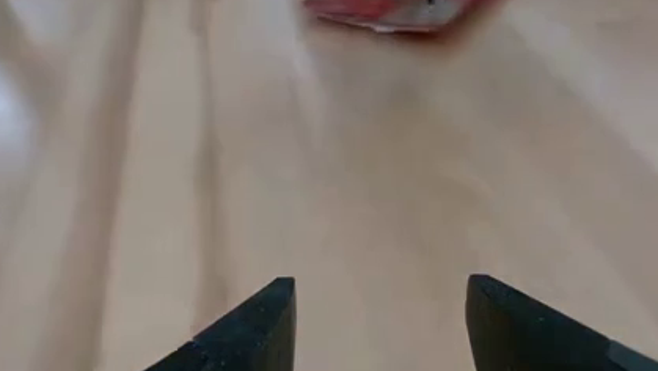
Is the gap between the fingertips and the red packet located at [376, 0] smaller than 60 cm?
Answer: Yes
